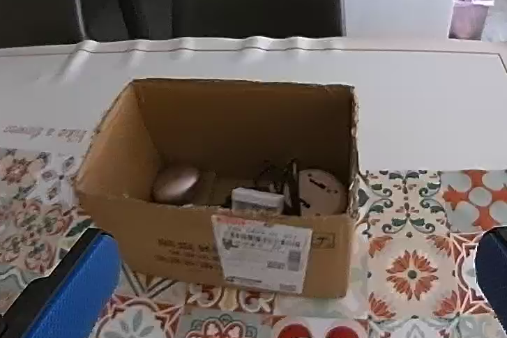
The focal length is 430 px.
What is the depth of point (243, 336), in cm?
36.3
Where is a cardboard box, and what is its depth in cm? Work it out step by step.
Pixel: (226, 127)
Edge pixels: (211, 284), (221, 80)
Apparent size = sqrt((221 - 211)**2 + (284 - 80)**2) = 204 px
Physical size ~ 19.7 cm
Distance = focal length * physical size / apparent size = 430 * 19.7 / 204 = 41.5 cm
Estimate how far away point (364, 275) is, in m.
0.406
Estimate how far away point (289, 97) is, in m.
0.404
